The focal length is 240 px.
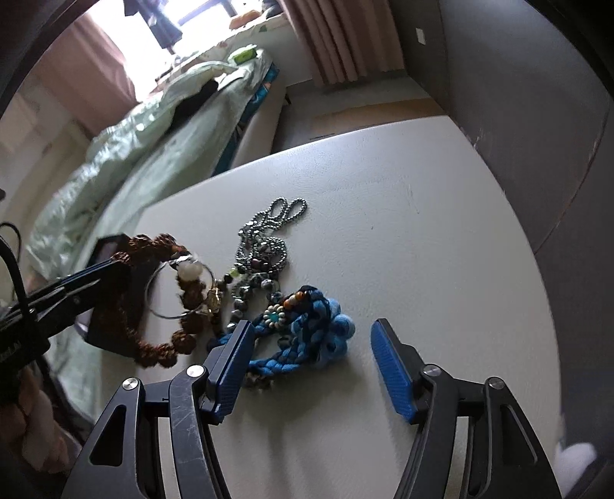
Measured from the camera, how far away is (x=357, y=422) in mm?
99

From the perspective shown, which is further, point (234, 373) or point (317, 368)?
point (317, 368)

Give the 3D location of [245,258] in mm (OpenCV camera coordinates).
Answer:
(-49, -5, 174)

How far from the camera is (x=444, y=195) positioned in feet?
0.455

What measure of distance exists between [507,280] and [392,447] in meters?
0.108

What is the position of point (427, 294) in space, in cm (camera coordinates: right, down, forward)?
(6.4, 1.7, 11.7)

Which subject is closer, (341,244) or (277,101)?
(341,244)

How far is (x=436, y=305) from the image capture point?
113mm

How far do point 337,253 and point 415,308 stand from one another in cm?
6.0

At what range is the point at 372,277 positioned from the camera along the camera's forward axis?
134 millimetres

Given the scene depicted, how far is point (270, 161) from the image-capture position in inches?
9.04

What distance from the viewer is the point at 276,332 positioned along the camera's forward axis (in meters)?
0.138

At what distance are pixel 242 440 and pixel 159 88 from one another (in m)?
2.099

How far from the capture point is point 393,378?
3.10 inches

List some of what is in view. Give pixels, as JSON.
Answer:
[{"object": "blue braided bracelet", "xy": [307, 337]}]

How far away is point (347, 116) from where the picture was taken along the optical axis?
1.009 meters

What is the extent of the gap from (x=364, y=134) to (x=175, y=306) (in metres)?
0.237

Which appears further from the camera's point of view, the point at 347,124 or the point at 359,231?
the point at 347,124
